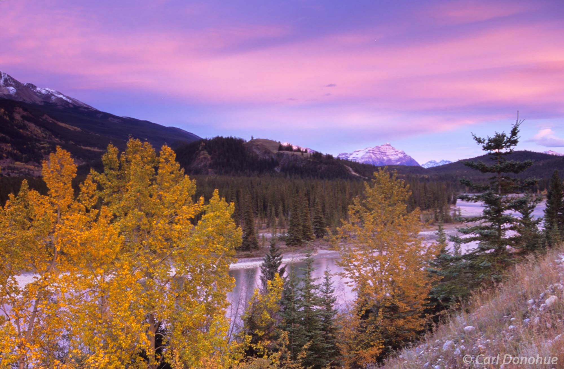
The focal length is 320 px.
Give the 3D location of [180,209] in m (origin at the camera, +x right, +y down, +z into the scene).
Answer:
(-4.49, 1.09, 14.43)

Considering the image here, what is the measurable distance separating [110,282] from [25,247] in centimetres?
317

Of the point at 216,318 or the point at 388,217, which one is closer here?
the point at 216,318

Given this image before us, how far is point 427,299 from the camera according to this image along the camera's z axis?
2122 centimetres

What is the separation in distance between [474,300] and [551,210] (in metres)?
40.4

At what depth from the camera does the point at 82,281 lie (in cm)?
1023

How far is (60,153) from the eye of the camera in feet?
43.8

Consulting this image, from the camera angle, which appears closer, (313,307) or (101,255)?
(101,255)

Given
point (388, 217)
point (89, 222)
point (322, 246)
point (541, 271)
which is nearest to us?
point (541, 271)

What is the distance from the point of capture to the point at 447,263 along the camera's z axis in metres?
20.9

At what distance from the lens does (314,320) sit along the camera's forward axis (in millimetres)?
15555

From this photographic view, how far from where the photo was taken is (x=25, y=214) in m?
11.4

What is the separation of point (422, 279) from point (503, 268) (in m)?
4.33

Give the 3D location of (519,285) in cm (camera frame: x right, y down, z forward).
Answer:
(674, 286, 921)

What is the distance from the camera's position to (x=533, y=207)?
20.2 m

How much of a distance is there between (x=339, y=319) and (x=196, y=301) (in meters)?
7.81

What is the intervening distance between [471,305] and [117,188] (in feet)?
50.4

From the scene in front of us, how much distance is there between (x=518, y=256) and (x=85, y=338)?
62.3ft

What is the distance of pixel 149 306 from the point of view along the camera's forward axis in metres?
12.4

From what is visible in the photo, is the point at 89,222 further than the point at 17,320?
Yes

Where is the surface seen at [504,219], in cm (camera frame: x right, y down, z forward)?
(1085, 170, 1581)

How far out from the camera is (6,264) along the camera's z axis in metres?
11.2

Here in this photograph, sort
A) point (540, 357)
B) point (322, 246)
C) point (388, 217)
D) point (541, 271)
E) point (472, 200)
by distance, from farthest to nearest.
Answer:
point (322, 246) → point (388, 217) → point (472, 200) → point (541, 271) → point (540, 357)
